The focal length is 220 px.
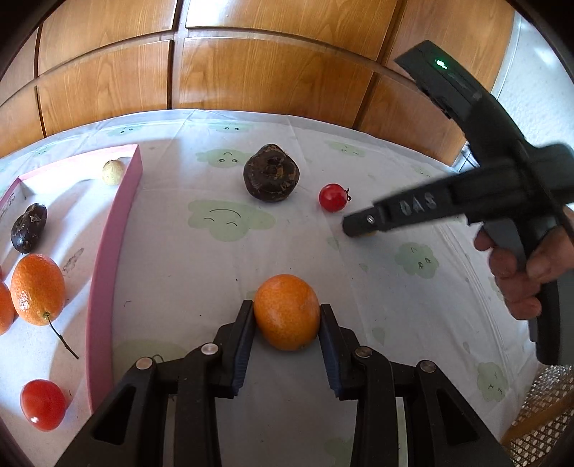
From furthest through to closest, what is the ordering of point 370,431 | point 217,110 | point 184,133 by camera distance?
point 217,110, point 184,133, point 370,431

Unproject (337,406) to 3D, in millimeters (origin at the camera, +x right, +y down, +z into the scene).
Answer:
(28, 84, 94)

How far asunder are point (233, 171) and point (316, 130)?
0.207 meters

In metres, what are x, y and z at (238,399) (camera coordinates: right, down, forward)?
(-0.023, 0.073, 0.088)

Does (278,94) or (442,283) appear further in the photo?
(278,94)

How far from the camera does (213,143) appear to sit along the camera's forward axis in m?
0.235

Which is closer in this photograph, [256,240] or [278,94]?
[256,240]

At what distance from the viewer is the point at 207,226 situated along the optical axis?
0.502 ft

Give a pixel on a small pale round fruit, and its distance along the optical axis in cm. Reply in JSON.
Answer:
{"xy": [113, 172], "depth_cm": 13.9}

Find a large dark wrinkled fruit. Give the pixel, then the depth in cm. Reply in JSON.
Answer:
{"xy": [271, 178], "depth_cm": 17.4}

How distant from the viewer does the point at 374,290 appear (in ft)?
0.495

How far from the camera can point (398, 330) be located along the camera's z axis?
0.435 ft

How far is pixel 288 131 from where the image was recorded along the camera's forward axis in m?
0.300

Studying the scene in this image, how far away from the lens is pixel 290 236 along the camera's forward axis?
0.166 metres

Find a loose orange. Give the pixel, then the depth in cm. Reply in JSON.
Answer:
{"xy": [287, 311], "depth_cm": 9.8}

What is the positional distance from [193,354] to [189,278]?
6.2 cm

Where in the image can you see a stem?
(61, 338)

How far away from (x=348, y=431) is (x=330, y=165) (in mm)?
268

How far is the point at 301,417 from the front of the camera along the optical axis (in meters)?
0.087

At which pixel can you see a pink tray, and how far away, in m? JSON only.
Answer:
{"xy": [108, 259], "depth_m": 0.096}

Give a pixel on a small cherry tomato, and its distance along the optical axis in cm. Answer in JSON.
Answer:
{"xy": [334, 197], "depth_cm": 18.5}

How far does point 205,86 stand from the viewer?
0.985 ft

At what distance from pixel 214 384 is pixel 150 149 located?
0.254 meters
